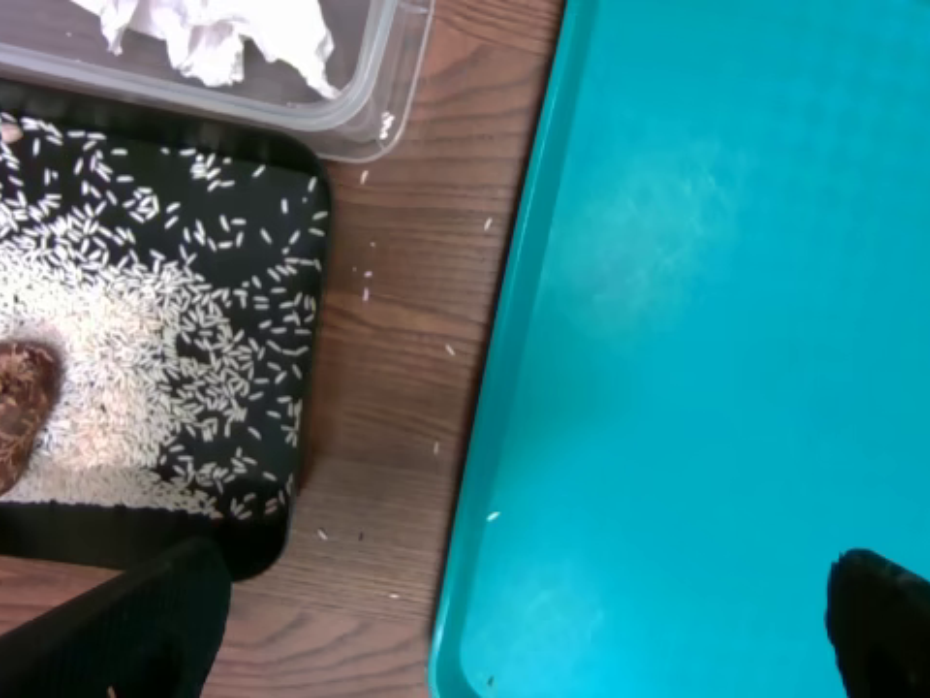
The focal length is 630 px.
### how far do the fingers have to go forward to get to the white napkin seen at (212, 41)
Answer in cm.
Around 20.0 cm forward.

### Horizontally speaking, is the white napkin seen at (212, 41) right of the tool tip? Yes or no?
no

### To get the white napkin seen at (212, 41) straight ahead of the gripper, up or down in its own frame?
It's up.

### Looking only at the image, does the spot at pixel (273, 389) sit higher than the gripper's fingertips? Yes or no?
Yes.

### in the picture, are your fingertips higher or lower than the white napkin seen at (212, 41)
The fingertips are lower in the picture.

